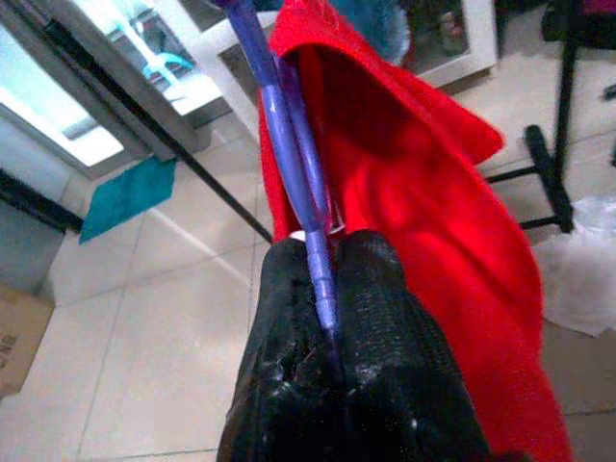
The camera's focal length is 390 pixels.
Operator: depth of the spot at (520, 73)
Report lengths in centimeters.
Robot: 102.1 centimeters
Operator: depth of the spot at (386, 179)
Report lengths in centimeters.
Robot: 13.7 centimeters
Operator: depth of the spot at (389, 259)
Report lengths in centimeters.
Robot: 7.5 centimeters
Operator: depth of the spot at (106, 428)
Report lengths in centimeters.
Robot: 98.4 centimeters
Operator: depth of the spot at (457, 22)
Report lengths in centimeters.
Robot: 92.8 centimeters
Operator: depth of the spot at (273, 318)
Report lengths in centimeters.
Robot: 6.6 centimeters
